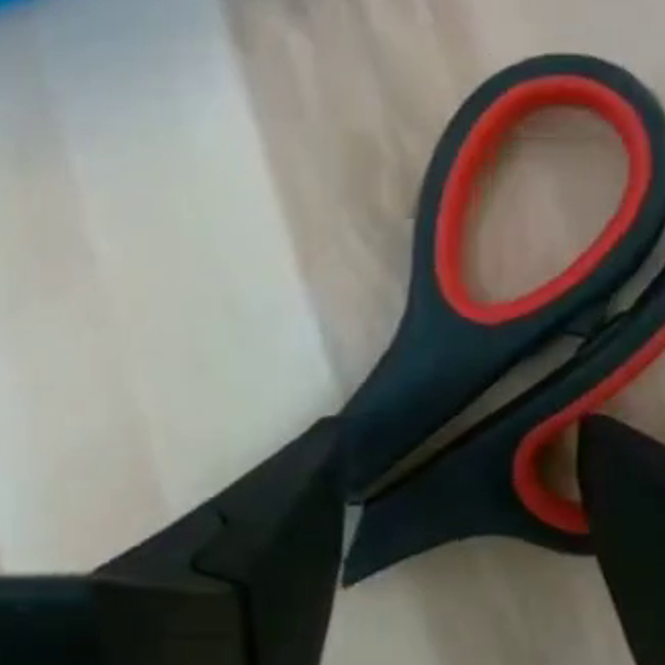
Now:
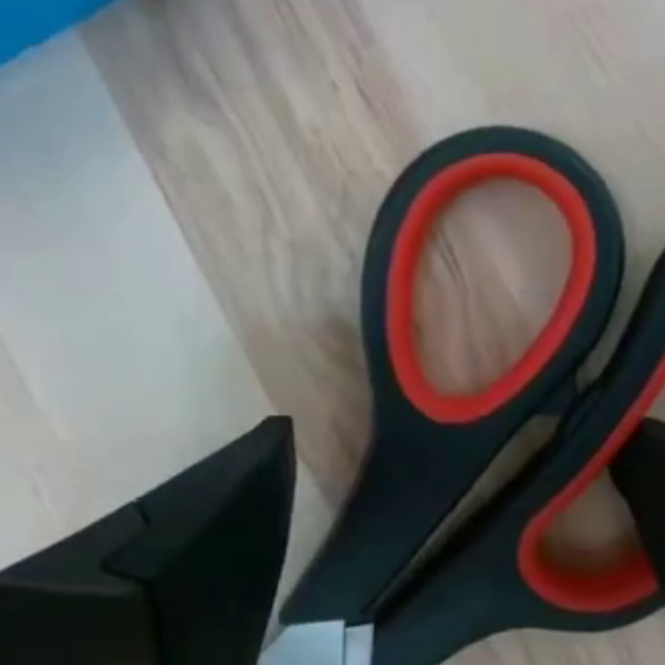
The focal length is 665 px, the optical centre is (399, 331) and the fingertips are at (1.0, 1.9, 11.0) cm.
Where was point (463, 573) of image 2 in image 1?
[462, 470]
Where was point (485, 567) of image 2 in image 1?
[485, 468]
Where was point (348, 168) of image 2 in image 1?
[414, 82]
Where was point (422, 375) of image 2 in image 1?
[459, 275]
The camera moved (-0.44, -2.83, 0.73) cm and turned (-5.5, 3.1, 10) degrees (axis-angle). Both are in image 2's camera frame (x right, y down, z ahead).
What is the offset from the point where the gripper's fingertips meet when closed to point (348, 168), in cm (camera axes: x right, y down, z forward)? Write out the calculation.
In image 1: (414, 82)
Lens distortion: small
With the camera's turn undone = (414, 82) rotated by (5.5, -3.1, -10) degrees = (327, 10)
Parallax in y = 10 - 168 = -158 px
Pixels from centre = 10 - 331 = -321 px
Depth = (focal length × move down - pixels from centre × move ahead) / parallax = (665 × (-2.83) - (-321) × 0.73) / (-158) = (-1881.95 - (-234.33)) / (-158) = -1647.62 / (-158) = 10.4 cm
Right of the camera = (x - centre x) × depth / focal length = (348 - 399) × 10.4 / 665 = -0.8 cm
Down from the camera = (y - centre y) × depth / focal length = (168 - 331) × 10.4 / 665 = -2.5 cm
From the fingertips = (right, down, depth) - fingertips = (-0.8, -2.5, 10.4) - (1.0, 1.9, 11.0) = (-1.8, -4.4, -0.6) cm
Is that point where the fingertips would close? no
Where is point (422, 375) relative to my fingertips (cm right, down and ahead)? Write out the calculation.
In image 1: (459, 275)
Lens distortion: small
With the camera's turn undone = (459, 275) rotated by (5.5, -3.1, -10) degrees = (407, 204)
Parallax in y = 204 - 375 = -171 px
Pixels from centre = 204 - 331 = -127 px
Depth = (focal length × move down - pixels from centre × move ahead) / parallax = (665 × (-2.83) - (-127) × 0.73) / (-171) = (-1881.95 - (-92.71)) / (-171) = -1789.24 / (-171) = 10.5 cm
Right of the camera = (x - centre x) × depth / focal length = (422 - 399) × 10.5 / 665 = 0.4 cm
Down from the camera = (y - centre y) × depth / focal length = (375 - 331) × 10.5 / 665 = 0.7 cm
From the fingertips = (right, down, depth) - fingertips = (0.4, 0.7, 10.5) - (1.0, 1.9, 11.0) = (-0.6, -1.2, -0.5) cm
Is that point where the fingertips would close? maybe
